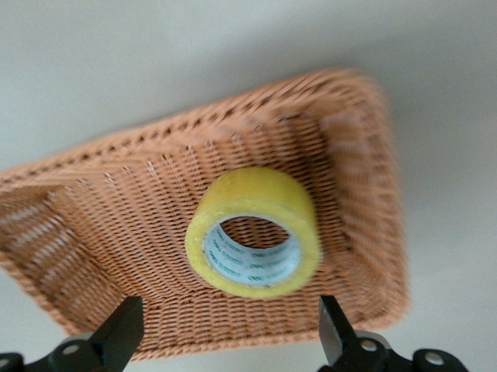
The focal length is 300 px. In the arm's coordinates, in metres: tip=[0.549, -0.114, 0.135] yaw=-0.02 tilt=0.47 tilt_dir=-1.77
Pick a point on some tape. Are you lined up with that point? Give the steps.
Tape: at (256, 191)
Going straight down, the gripper lands at: (245, 219)
Gap right in the image ≈ 0.009 m
Gap up in the image ≈ 0.018 m
Image right, in the arm's axes = (cos(yaw), sin(yaw)) = (cos(-0.02), sin(-0.02)) = (1.000, -0.020)
Image up, in the arm's axes = (-sin(yaw), cos(yaw)) = (0.020, 1.000)
Move = gap right × image right + gap up × image up = 0.009 × (1.000, -0.020) + 0.018 × (0.020, 1.000) = (0.009, 0.018) m
New position = tip + move = (0.549, -0.114) + (0.009, 0.018) = (0.558, -0.096) m
Distance to move = √(0.009² + 0.018²) = 0.02012 m
Lined up (within 0.02 m)? 0.02012 ≥ 0.02, so no
